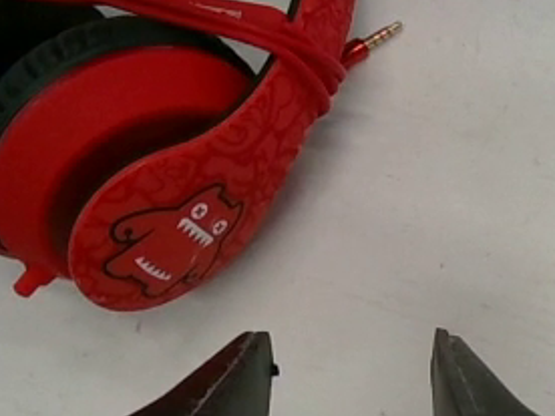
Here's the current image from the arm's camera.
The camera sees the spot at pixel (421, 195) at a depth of 10.0in.
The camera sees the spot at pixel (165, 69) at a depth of 8.7in.
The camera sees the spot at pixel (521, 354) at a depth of 8.9in.
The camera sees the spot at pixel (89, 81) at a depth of 8.5in.
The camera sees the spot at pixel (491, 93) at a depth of 10.0in.
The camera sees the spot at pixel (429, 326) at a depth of 9.5in.
